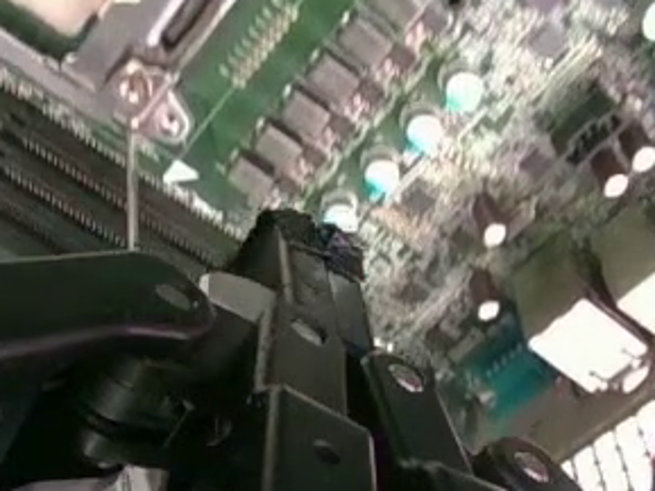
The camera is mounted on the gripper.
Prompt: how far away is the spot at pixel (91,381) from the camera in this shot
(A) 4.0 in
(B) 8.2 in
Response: A

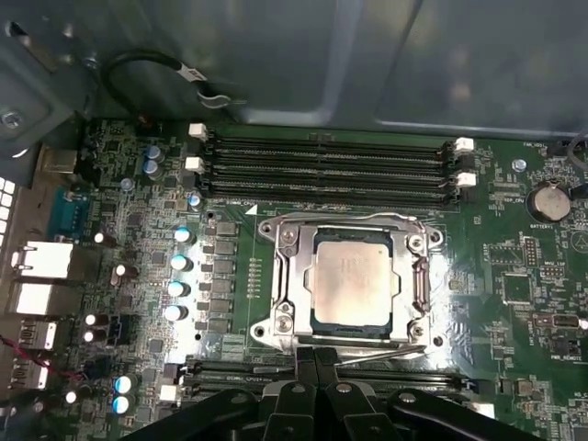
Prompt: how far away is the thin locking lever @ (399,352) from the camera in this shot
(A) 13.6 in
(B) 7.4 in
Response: B

